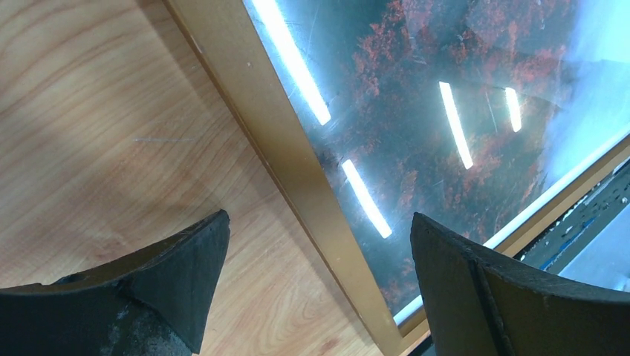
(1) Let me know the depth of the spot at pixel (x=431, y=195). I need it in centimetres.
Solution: 20.7 cm.
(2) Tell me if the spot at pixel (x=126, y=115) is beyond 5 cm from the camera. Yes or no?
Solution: Yes.
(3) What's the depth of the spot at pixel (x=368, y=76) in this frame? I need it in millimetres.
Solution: 146 mm.
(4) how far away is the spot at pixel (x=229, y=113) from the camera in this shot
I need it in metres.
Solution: 0.133 m.
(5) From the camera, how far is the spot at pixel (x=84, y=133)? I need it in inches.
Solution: 4.4 in.
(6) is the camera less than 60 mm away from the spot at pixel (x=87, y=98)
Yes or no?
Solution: No.
